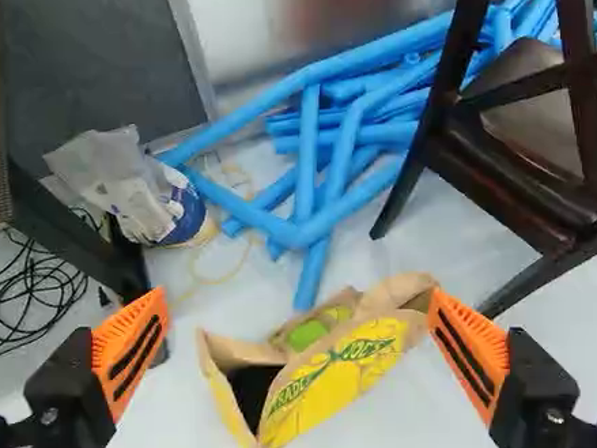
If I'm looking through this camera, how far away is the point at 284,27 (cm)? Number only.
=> 98.0
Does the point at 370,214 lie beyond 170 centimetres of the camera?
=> No.
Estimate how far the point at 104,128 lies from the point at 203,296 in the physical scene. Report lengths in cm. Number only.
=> 57.5
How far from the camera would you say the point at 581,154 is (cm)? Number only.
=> 41.7
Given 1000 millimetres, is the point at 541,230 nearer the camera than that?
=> Yes.
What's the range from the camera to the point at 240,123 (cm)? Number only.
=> 102.6
